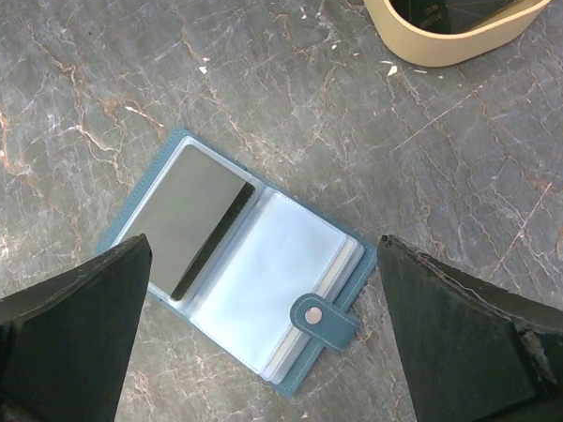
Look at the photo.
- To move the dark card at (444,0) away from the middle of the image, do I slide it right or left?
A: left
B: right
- B
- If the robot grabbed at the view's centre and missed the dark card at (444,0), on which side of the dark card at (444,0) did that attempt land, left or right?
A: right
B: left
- B
